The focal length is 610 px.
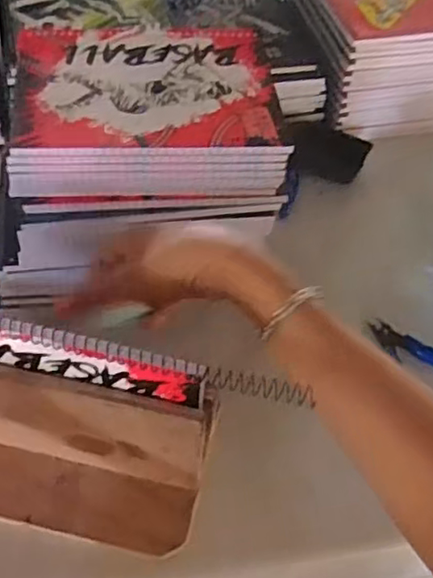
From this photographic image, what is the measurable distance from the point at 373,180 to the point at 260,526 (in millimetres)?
406

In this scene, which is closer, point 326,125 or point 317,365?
point 317,365

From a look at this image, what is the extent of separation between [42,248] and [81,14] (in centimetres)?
27.1

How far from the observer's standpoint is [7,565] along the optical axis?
40.0 cm

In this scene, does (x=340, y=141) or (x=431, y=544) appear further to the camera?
(x=340, y=141)

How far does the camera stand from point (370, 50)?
622mm

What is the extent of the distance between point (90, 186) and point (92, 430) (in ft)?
0.573

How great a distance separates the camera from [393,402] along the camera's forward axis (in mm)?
324

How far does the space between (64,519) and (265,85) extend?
14.17 inches

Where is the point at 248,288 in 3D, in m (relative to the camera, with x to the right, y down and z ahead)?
(0.019, 0.000, 0.367)

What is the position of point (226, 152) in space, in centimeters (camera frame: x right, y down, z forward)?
(0.7, -9.6, 45.0)

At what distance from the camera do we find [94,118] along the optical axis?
45.0 centimetres

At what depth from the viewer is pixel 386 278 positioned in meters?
0.581

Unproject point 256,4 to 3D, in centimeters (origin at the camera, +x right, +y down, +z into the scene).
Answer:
(4.2, -30.6, 70.4)

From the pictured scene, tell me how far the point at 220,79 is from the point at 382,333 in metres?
0.249

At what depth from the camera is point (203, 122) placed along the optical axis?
0.462 meters

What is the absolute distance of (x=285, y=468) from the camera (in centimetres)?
43.2

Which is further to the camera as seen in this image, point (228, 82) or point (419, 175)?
point (419, 175)

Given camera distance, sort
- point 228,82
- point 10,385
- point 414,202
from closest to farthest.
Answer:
point 10,385 < point 228,82 < point 414,202

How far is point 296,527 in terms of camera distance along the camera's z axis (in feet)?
1.410

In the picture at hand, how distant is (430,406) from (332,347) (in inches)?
2.33

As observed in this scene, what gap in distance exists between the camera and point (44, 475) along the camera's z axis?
44.0cm

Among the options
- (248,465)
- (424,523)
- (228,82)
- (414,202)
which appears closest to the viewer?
(424,523)
